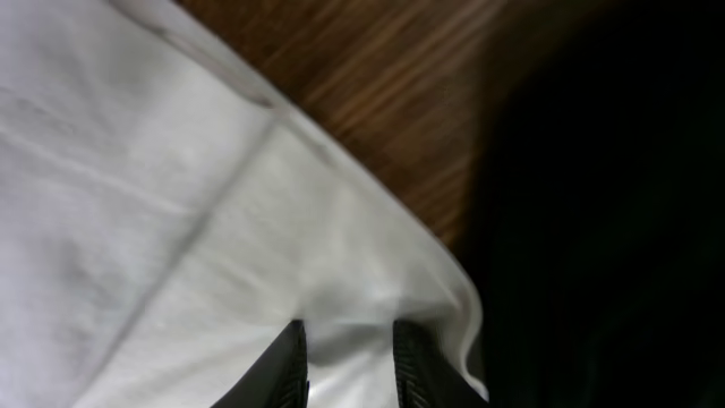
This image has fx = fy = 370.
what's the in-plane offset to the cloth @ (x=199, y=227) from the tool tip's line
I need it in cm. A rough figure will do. left: 4, up: 3
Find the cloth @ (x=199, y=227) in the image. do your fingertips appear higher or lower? lower
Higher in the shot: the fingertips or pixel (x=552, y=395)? the fingertips
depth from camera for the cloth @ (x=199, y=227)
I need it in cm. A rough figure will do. 8
